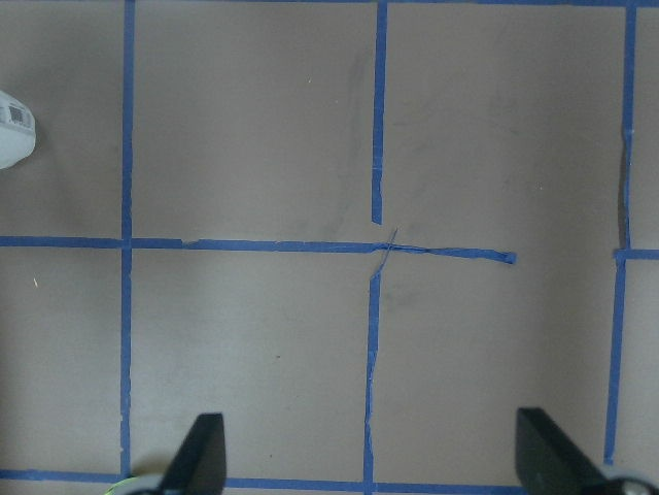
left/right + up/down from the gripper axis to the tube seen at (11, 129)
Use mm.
292 mm left / 135 mm up
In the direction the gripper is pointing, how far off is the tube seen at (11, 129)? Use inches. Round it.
10 in
